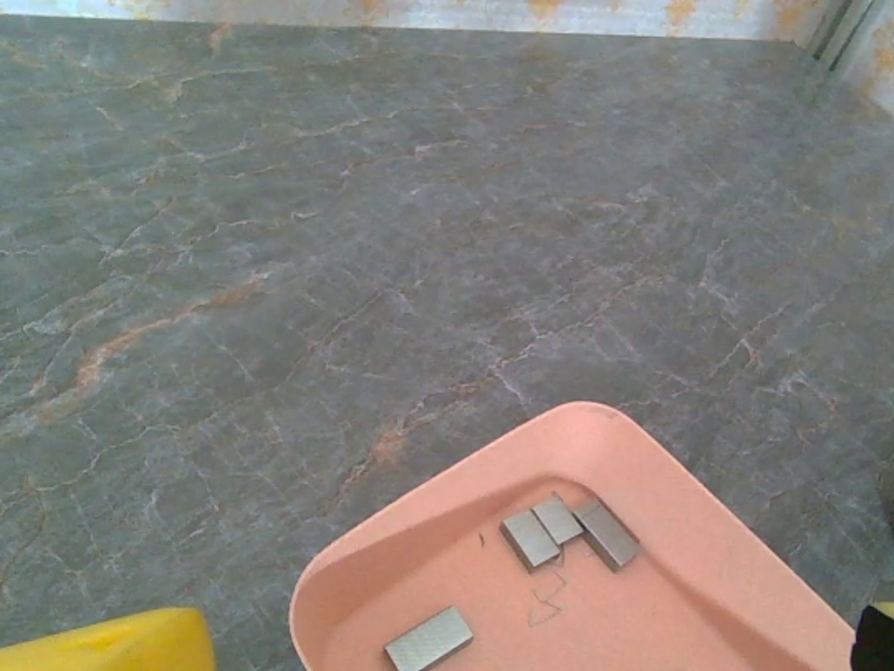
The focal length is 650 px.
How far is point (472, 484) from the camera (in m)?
0.213
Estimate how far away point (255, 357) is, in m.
0.263
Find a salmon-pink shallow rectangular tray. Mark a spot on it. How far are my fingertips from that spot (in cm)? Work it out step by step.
Where the fingertips would meet: pixel (530, 640), depth ≈ 9.4 cm
Salmon-pink shallow rectangular tray: pixel (583, 642), depth ≈ 21.9 cm
Forward = object depth - fingertip depth = 21.9 - 9.4 = 12.5 cm
Right of the fingertips ≈ 2.0 cm
Down from the fingertips ≈ 4.7 cm
Distance = sqrt(forward^2 + right^2 + down^2) = sqrt(12.5^2 + 2.0^2 + 4.7^2) = 13.5 cm
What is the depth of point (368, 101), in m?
0.402
